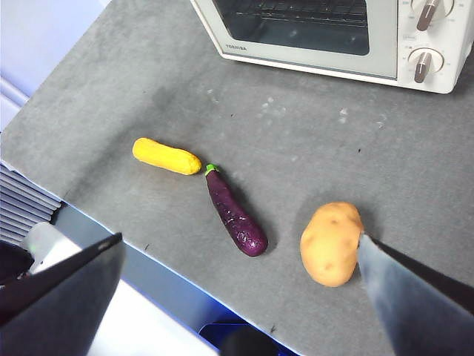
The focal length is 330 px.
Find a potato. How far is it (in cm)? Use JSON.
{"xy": [329, 237], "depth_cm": 34.8}
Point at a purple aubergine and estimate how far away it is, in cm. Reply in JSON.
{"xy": [247, 235], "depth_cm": 40.7}
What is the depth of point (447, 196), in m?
0.380
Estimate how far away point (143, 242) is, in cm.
50.1
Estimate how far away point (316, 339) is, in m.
0.363
